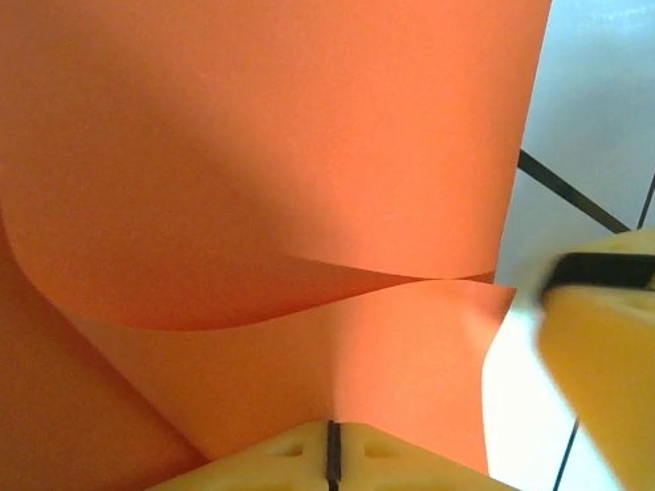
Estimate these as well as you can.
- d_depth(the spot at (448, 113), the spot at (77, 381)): 3.3cm
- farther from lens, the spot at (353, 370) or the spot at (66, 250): the spot at (353, 370)
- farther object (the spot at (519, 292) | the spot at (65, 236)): the spot at (519, 292)
